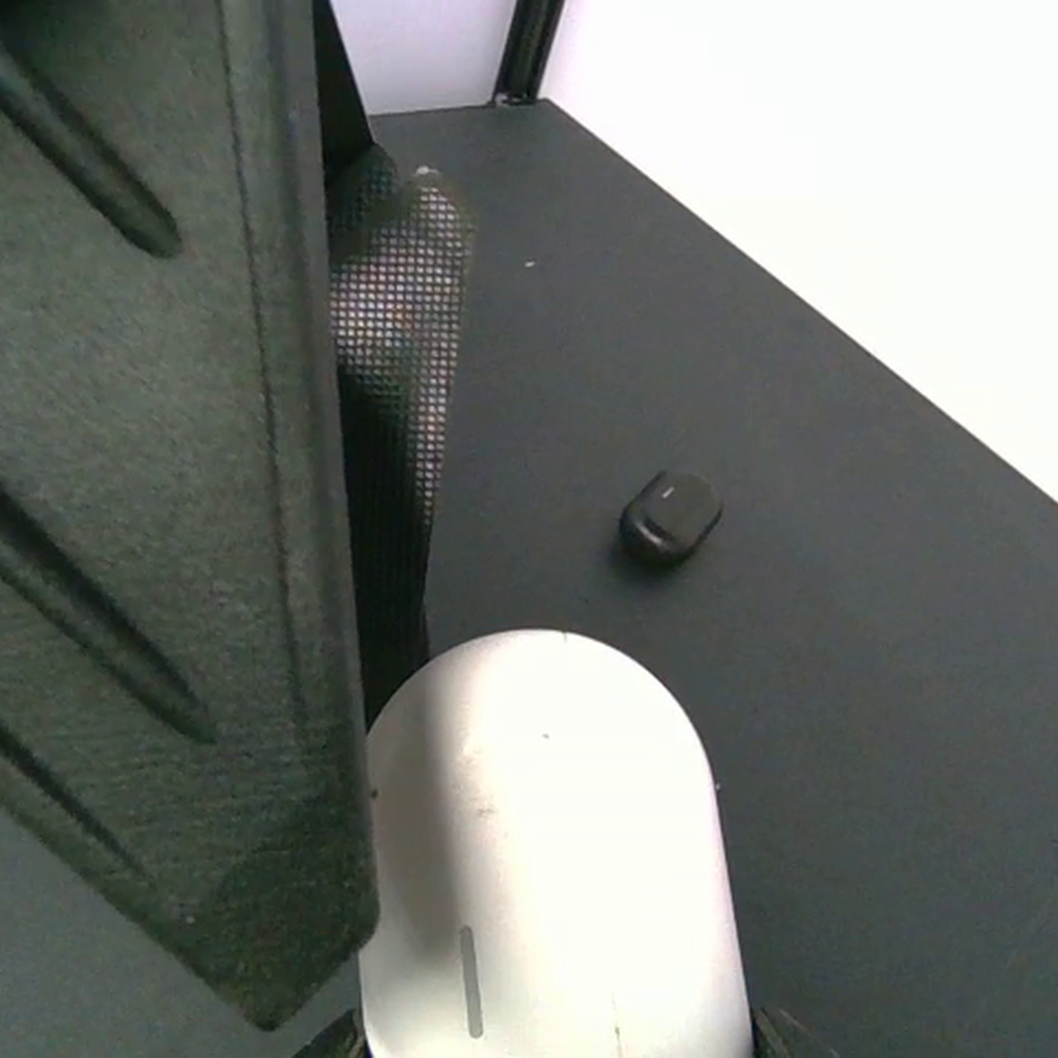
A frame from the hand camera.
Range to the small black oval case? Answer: 465 mm.
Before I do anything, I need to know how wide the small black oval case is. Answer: 38 mm.
